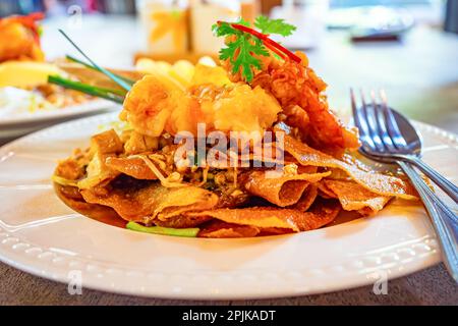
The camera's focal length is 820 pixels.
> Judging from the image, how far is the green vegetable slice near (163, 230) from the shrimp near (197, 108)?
I get 6.4 cm.
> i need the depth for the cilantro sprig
Around 41.1 cm.
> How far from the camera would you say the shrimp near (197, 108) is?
Around 39.9 cm.
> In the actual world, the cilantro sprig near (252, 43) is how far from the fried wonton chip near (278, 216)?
It's about 9.5 cm.
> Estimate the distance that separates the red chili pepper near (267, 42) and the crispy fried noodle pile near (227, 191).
Roughly 7.8 cm.
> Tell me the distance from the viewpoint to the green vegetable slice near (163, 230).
37.6 cm or so.
